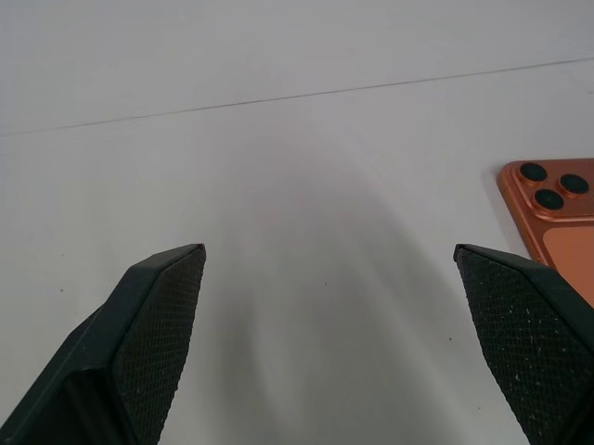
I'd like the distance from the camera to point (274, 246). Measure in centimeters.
roughly 18.0 centimeters
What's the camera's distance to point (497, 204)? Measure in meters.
roughly 0.198 meters
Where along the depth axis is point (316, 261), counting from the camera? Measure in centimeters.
roughly 17.4 centimeters
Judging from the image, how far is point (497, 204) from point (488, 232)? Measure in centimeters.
roughly 2.1 centimeters
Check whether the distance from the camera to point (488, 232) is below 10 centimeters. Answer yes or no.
no
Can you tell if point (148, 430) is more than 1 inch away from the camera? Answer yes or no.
yes
